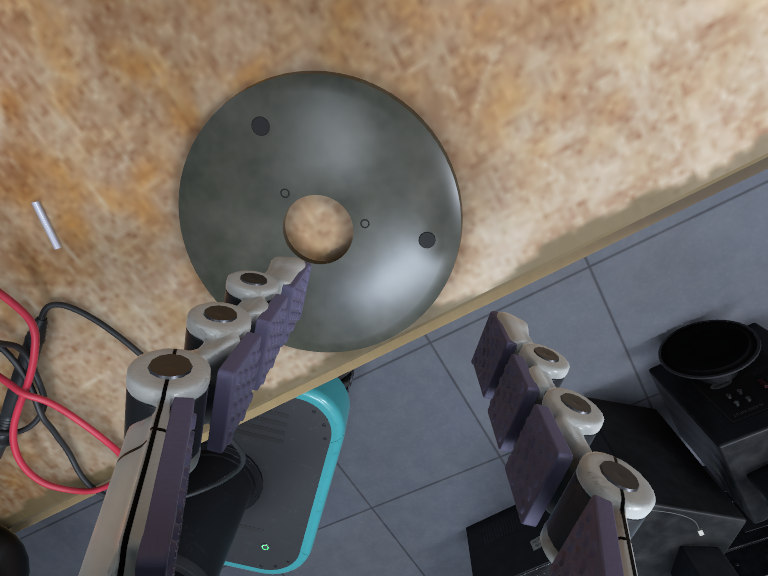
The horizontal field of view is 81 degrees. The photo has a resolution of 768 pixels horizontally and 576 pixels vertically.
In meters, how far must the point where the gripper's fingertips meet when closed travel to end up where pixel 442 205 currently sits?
0.08

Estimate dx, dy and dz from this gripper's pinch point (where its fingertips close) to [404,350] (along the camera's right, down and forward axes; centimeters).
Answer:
(4.7, 13.7, 95.3)

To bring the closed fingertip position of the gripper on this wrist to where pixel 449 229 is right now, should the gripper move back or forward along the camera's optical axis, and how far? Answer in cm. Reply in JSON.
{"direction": "forward", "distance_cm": 6.1}

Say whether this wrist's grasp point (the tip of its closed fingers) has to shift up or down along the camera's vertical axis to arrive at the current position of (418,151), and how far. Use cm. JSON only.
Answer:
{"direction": "up", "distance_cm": 7.5}

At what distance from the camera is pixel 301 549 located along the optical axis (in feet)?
3.41

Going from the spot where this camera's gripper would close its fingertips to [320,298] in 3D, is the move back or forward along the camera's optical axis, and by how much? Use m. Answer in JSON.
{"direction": "forward", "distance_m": 0.077}

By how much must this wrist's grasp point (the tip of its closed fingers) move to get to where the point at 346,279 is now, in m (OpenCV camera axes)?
(-0.021, -0.020, 0.072)

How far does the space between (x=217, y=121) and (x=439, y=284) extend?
12.5 centimetres

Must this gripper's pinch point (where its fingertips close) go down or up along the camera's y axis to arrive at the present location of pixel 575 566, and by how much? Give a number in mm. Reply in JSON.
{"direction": "down", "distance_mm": 35}

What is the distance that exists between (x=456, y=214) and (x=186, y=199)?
126 mm

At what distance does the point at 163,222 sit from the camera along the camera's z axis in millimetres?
223

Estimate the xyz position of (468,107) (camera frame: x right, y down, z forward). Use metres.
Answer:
(0.037, -0.079, 0.196)

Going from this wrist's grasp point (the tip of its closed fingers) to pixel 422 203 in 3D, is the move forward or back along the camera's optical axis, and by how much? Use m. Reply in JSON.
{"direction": "forward", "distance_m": 0.056}

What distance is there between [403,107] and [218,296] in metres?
0.13

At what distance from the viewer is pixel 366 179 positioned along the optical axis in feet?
0.66

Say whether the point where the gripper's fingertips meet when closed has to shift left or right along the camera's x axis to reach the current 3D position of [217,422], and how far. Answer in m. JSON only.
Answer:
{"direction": "left", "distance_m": 0.039}

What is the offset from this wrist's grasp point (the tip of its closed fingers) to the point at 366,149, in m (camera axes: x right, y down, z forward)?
(-0.011, -0.076, 0.049)

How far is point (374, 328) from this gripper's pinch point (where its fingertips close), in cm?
8.2

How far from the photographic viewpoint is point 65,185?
21.8cm

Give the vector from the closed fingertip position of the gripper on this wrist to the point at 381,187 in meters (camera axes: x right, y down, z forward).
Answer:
(-0.004, -0.061, 0.054)
